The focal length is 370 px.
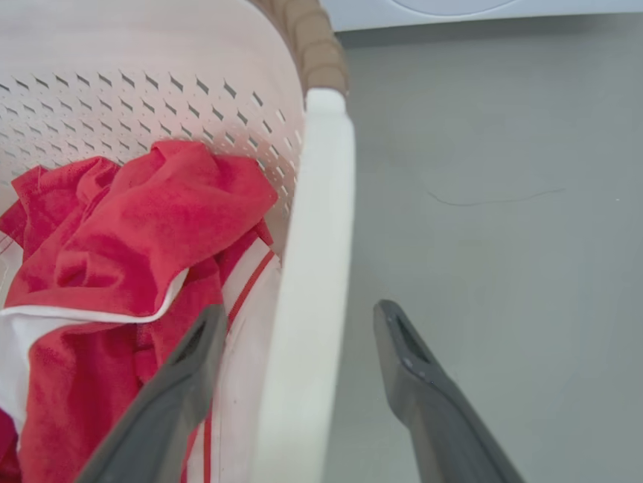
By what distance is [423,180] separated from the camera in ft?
0.75

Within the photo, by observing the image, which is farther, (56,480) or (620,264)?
(620,264)

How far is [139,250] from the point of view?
121 millimetres

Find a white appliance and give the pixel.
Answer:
[487,1]

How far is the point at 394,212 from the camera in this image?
0.23 metres

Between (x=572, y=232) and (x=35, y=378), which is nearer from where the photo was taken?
(x=35, y=378)

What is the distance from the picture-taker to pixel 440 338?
0.668 ft

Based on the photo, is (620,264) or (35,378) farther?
(620,264)

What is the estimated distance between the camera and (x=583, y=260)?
20.6 cm

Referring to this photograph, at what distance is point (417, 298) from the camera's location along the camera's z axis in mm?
212

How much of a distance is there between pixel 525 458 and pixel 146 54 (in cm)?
25.4

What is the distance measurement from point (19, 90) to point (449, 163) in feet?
0.75

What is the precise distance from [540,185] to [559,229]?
27 mm

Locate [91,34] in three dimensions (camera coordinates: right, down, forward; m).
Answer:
(-0.085, -0.077, 0.127)

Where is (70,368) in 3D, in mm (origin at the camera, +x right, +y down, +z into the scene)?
(-85, 43, 114)

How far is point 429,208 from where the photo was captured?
224 millimetres

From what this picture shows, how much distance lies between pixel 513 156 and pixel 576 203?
0.141ft

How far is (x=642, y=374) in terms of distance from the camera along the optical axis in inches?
7.43
